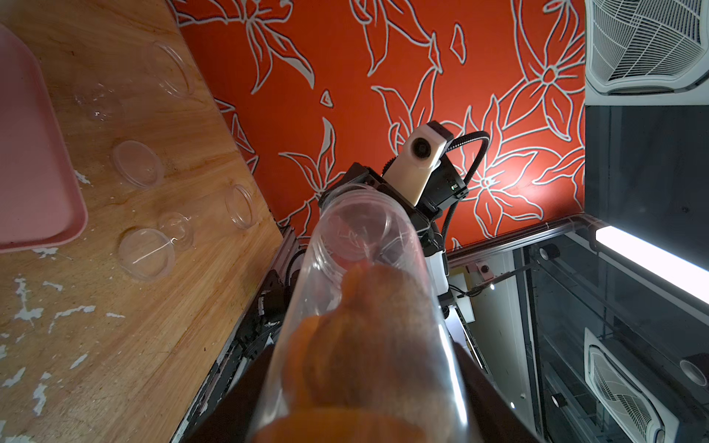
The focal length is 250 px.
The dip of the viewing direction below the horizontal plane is 9 degrees.
